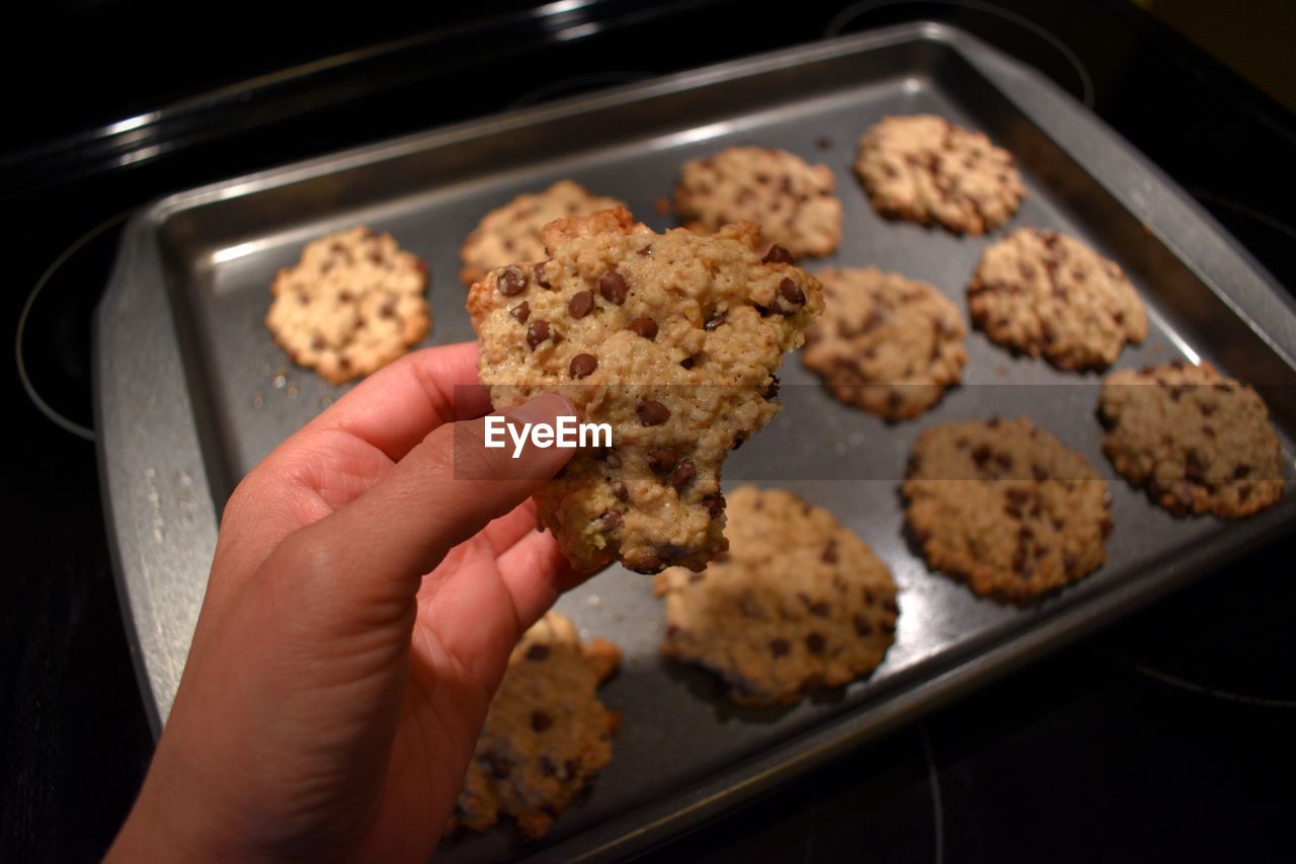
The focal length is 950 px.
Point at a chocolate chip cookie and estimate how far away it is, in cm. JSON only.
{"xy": [644, 374], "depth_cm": 20.8}
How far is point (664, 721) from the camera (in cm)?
29.7
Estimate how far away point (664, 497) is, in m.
0.207
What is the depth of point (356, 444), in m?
0.251
